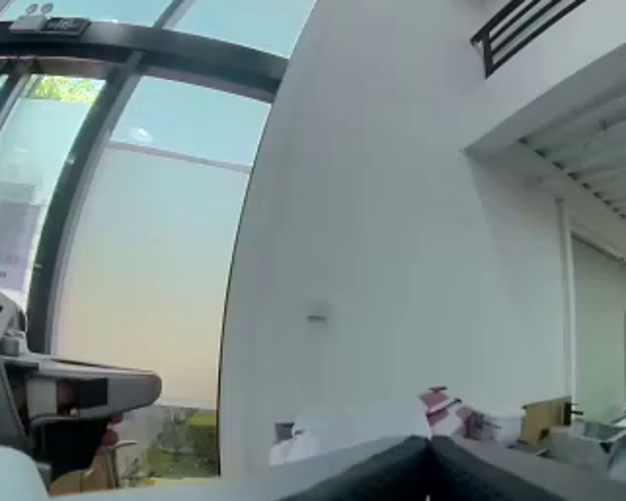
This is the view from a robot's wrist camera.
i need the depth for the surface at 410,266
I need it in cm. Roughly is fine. About 139 cm.
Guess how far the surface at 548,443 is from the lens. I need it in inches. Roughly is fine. About 48 in.
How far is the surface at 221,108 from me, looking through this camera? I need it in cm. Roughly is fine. About 168 cm.
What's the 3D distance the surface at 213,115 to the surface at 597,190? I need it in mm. About 3036 mm.
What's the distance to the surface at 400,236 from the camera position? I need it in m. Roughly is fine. About 1.41 m.
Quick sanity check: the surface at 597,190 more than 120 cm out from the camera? Yep.
